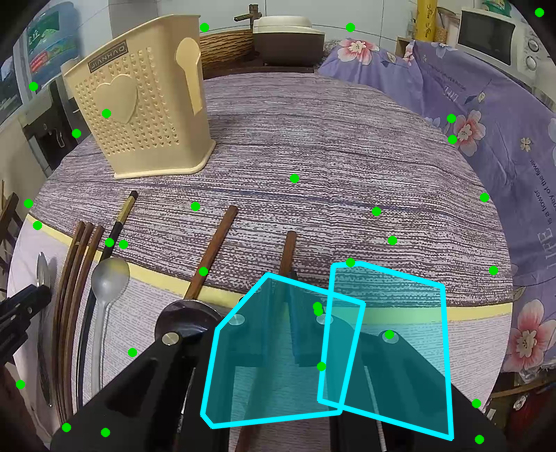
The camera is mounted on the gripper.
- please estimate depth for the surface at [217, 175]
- 194 mm.
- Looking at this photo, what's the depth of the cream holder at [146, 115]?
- 144 mm.
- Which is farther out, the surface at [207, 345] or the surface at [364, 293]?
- The surface at [364, 293].
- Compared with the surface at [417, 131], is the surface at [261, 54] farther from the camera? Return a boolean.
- True
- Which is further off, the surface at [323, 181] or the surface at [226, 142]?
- The surface at [226, 142].
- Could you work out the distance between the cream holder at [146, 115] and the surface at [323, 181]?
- 172 mm.
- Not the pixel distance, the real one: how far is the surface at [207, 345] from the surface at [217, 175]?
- 164 mm.
